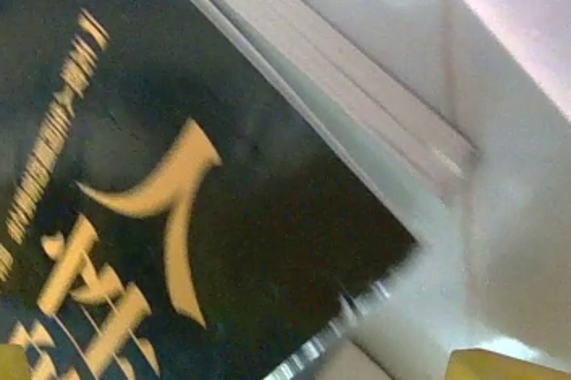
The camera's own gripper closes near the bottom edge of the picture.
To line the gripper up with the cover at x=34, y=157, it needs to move 0.037 m left.
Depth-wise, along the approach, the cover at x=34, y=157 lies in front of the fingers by 0.033 m.
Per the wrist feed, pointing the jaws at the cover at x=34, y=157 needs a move up.
